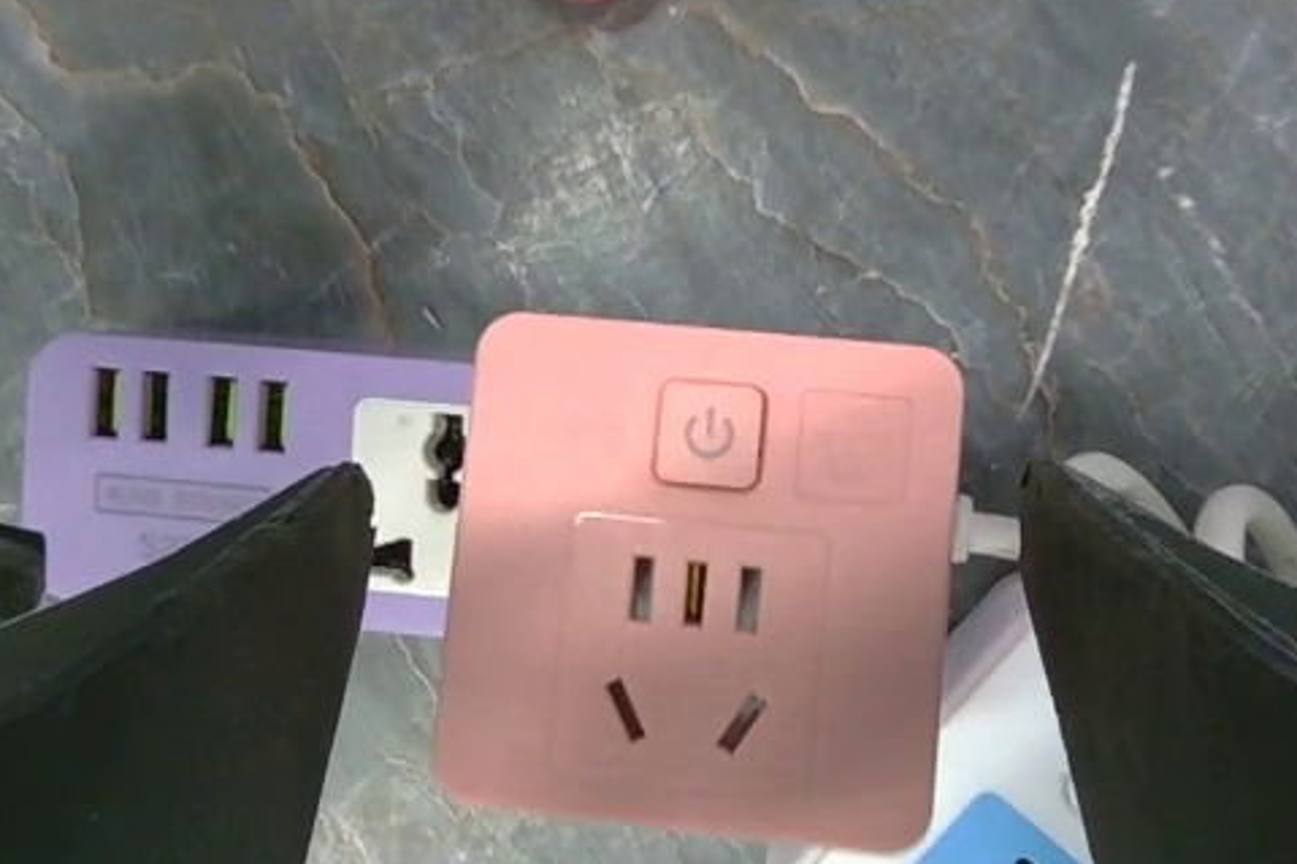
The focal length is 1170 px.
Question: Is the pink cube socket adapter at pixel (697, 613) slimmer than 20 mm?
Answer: no

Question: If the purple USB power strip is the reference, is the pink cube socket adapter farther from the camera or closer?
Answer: closer

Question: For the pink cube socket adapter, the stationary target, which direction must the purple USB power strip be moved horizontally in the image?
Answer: right

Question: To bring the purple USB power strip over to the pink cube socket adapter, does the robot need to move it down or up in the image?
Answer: down

